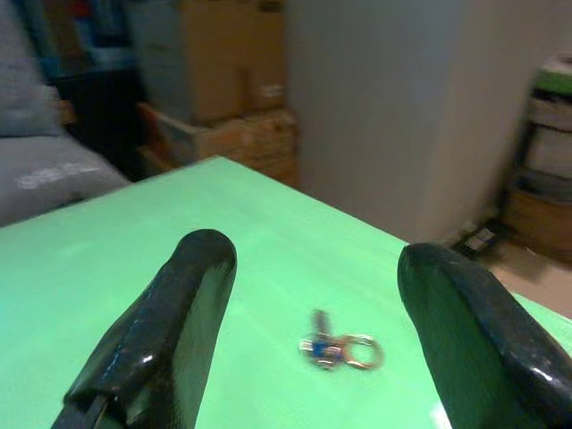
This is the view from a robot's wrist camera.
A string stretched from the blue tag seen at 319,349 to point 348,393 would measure 3.5 cm.
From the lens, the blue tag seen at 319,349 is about 24.0 cm away.
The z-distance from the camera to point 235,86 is 95.7 cm.
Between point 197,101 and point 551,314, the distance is 84.6 cm.
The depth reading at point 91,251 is 34.5 cm.
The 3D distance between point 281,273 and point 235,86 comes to 76.5 cm.
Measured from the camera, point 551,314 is 26.7 cm away.
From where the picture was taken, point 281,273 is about 31.1 cm away.
